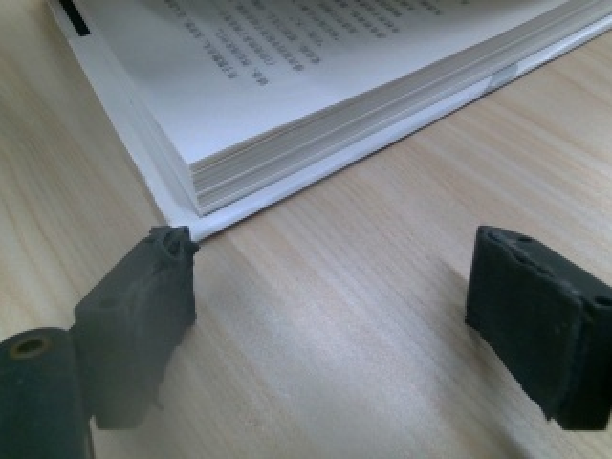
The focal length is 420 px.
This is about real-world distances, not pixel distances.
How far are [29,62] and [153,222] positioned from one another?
0.092 meters

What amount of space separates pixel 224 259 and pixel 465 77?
0.104m

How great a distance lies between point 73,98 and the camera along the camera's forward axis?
0.144m

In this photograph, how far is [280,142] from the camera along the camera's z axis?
119mm

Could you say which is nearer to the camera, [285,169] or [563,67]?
[285,169]

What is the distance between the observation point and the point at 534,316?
7.3 centimetres

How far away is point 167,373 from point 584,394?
84 mm

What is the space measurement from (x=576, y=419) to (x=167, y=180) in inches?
4.48

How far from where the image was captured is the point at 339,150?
0.133 meters

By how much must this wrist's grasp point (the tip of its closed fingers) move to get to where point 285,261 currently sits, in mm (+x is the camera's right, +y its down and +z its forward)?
(-11, 2, 2)

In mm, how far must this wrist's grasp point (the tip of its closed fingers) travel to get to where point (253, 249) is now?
20

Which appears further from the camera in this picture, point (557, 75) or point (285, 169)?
point (557, 75)

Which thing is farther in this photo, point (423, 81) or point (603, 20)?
point (603, 20)

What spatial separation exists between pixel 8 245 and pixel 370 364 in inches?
4.13

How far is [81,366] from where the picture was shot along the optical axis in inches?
2.49

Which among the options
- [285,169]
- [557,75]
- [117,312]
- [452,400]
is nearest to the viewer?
[117,312]

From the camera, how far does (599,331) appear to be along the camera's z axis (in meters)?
0.063

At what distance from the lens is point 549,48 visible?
158 millimetres

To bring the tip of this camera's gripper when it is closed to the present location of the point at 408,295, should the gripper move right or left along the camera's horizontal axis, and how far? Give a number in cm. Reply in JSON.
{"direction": "right", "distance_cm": 2.1}

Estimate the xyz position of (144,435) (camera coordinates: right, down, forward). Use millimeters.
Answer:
(-36, 46, 92)

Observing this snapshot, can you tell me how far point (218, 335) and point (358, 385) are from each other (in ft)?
0.118

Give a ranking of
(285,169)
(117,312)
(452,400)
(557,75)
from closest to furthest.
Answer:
(117,312), (452,400), (285,169), (557,75)

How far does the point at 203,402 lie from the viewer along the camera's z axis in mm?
96

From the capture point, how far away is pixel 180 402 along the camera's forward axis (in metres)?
0.096

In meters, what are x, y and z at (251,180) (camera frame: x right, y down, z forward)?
(-0.016, -0.014, 0.121)

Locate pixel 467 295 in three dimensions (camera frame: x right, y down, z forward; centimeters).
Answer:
(4.1, 1.7, 10.7)

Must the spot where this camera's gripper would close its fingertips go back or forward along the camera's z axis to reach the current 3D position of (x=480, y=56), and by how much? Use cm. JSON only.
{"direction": "forward", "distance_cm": 3.1}
